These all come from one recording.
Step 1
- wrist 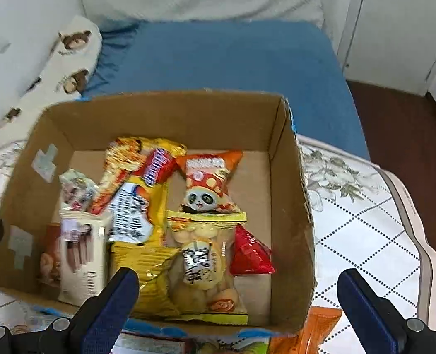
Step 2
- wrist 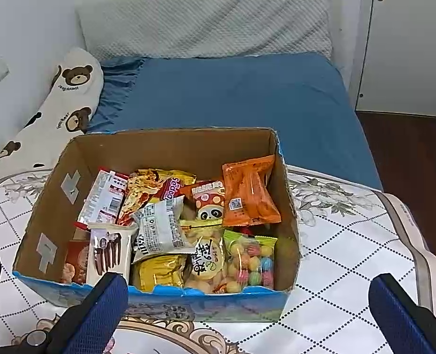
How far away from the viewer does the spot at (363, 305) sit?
about 0.33m
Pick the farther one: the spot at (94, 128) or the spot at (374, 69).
the spot at (374, 69)
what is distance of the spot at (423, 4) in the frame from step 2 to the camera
about 1.28m
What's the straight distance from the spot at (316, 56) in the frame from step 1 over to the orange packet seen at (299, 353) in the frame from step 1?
about 1.25m
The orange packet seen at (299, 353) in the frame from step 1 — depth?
about 0.21m
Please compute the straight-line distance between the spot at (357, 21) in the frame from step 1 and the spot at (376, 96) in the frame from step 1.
about 0.61m
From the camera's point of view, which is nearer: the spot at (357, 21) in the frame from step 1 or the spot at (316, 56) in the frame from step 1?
the spot at (316, 56) in the frame from step 1
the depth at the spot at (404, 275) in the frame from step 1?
about 0.25m
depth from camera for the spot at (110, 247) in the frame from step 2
about 0.37m
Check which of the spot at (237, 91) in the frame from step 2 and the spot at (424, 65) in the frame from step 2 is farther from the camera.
the spot at (424, 65) in the frame from step 2
